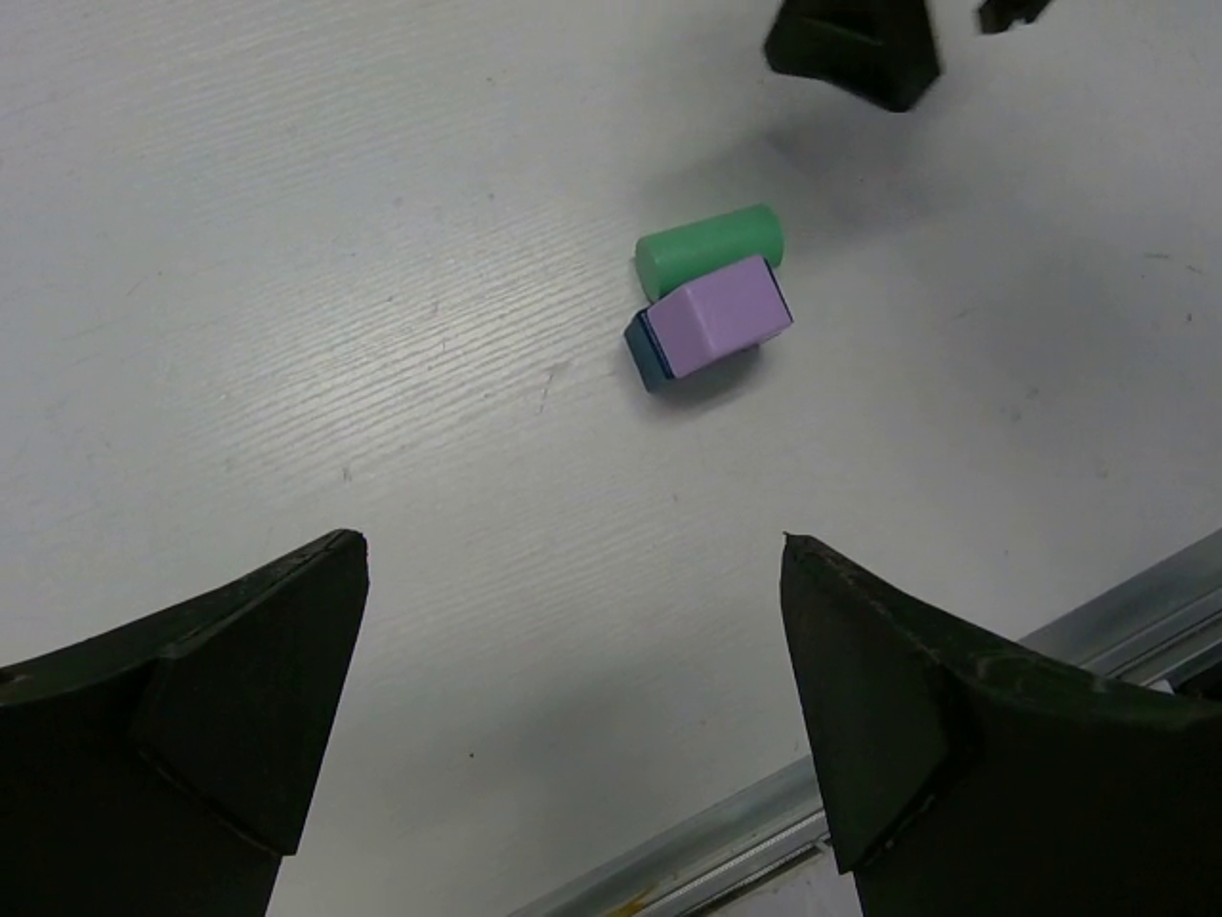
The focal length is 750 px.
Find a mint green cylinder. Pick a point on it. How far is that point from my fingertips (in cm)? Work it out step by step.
Where the fingertips would meet: pixel (569, 550), depth ~ 14.9 cm
Mint green cylinder: pixel (676, 256), depth ~ 31.6 cm
Ahead = object depth - fingertip depth = 31.6 - 14.9 = 16.7 cm
Right of the fingertips ~ 3.9 cm
Down from the fingertips ~ -10.5 cm
Distance = sqrt(ahead**2 + right**2 + down**2) = sqrt(16.7**2 + 3.9**2 + (-10.5)**2) = 20.1 cm
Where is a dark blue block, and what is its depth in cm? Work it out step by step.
Location: (642, 344)
Opposite edges: (633, 320), (660, 385)
Apparent size = sqrt((660 - 633)**2 + (385 - 320)**2) = 70 px
True size ~ 2.9 cm
Distance from the camera = focal length * true size / apparent size = 750 * 2.9 / 70 = 31.1 cm
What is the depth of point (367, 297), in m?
0.325
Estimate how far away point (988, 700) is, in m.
0.070
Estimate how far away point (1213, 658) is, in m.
0.370
